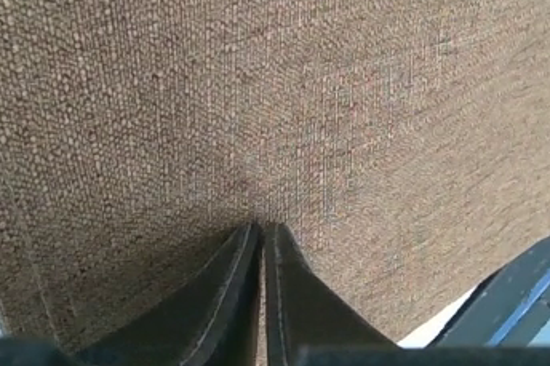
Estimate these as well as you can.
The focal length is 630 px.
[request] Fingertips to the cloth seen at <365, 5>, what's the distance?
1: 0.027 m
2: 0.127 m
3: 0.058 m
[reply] 3
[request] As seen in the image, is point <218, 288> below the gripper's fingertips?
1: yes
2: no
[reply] 1
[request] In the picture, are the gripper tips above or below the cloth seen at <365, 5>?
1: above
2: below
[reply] 2
